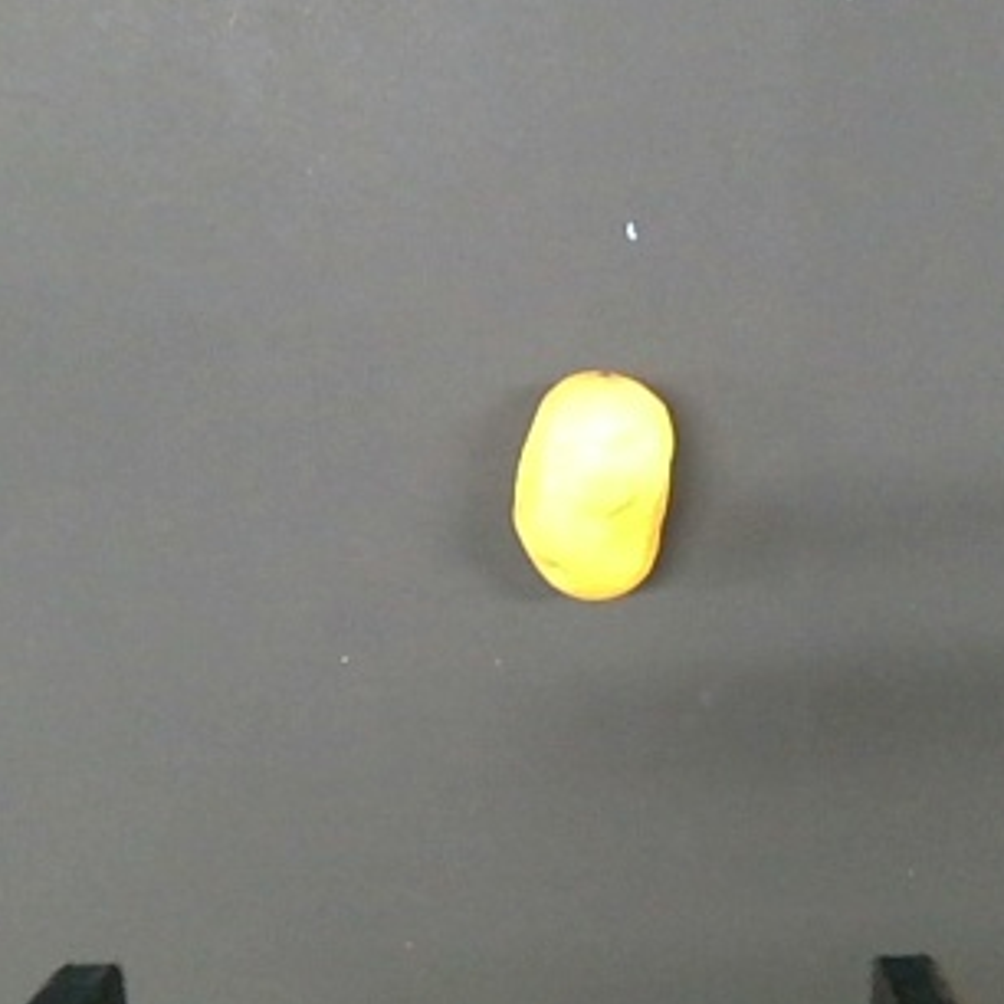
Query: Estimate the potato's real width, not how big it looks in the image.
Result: Approximately 0.059 m
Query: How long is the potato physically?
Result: Approximately 0.090 m
